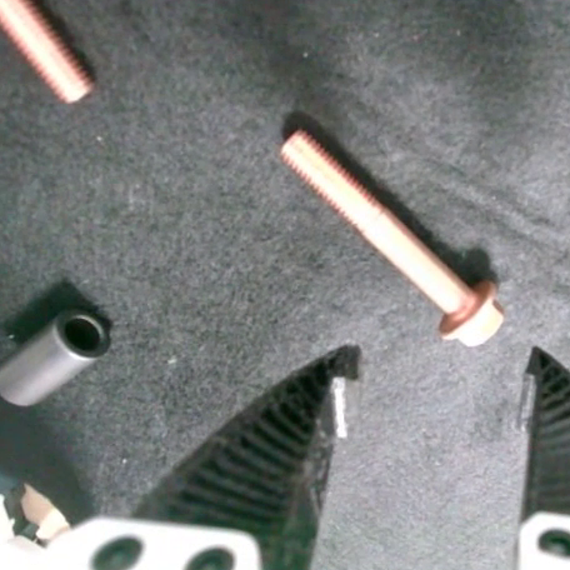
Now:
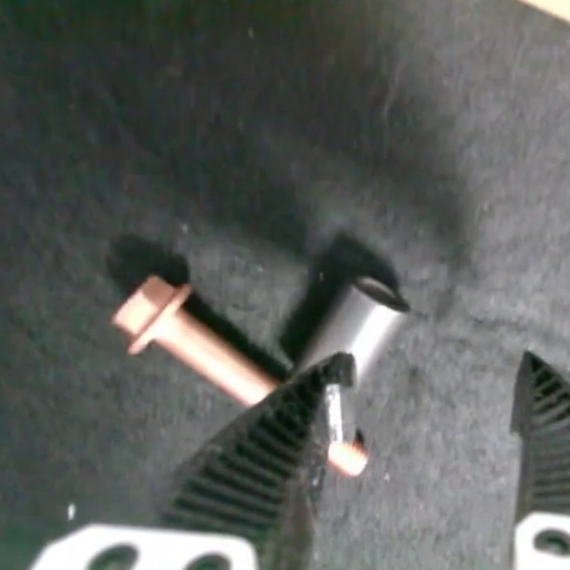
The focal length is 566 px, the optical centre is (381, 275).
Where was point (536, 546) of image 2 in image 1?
on the gripper
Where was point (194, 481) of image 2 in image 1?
on the gripper
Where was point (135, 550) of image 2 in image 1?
on the gripper
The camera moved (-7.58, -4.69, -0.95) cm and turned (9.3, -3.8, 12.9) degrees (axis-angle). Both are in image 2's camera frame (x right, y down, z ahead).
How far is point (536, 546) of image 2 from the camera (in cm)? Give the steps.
Same point in image 1: it moves with the camera, so can't triangulate
Depth by eye: about 7.6 cm
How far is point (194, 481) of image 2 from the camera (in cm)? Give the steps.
Same point in image 1: it moves with the camera, so can't triangulate
Depth by eye: about 8.9 cm
